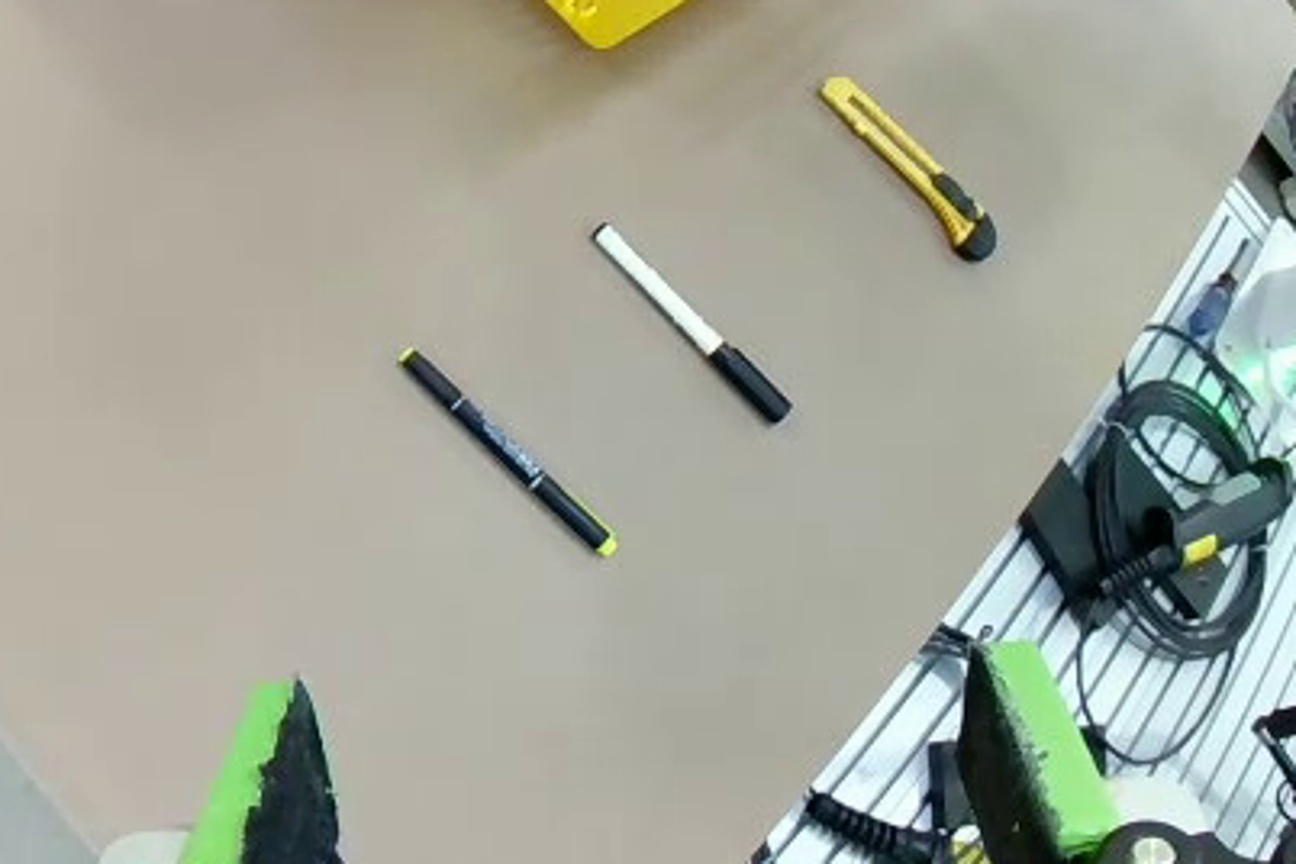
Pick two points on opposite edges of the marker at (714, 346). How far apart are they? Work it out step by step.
Actual size ≈ 13.7 cm
Endpoints: (596, 228), (783, 415)
Size in the image = √((783 - 596)² + (415 - 228)²) = 264 px
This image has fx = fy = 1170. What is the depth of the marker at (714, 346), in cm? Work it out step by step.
Distance from the camera = focal length × actual size / size in the image = 1170 × 13.7 / 264 = 60.7 cm
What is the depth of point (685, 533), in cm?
55.9
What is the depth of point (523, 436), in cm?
55.2
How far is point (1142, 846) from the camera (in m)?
0.089
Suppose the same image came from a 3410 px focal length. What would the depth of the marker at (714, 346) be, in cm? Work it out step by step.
Distance from the camera = focal length × actual size / size in the image = 3410 × 13.7 / 264 = 177.0 cm
